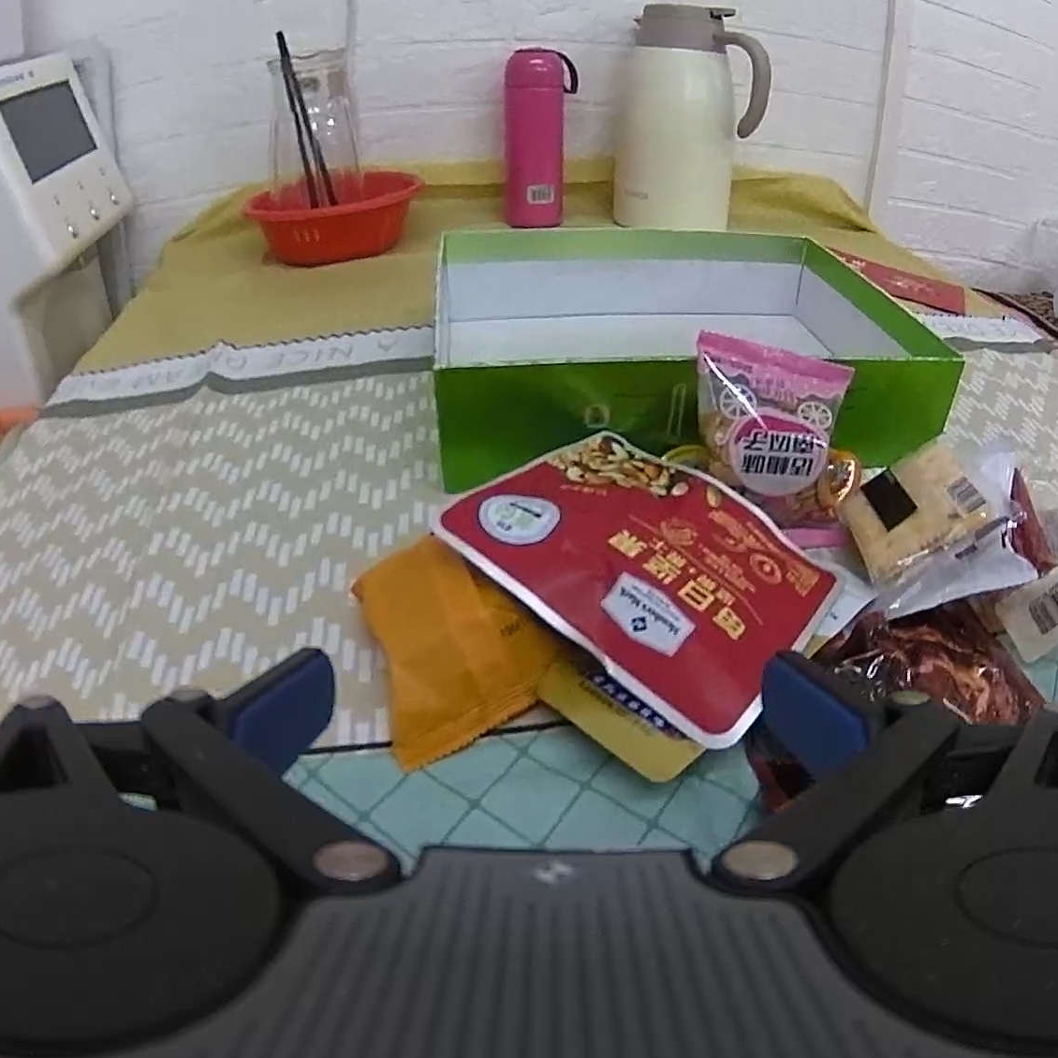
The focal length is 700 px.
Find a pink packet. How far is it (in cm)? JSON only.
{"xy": [772, 418], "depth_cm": 29.4}
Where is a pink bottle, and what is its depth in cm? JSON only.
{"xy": [534, 138], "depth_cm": 67.1}
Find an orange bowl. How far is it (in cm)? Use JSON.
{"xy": [332, 217], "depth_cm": 58.0}
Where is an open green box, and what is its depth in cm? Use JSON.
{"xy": [688, 418], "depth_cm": 33.0}
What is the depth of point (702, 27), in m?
0.594
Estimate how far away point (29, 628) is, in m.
0.250
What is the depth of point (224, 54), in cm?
60.2
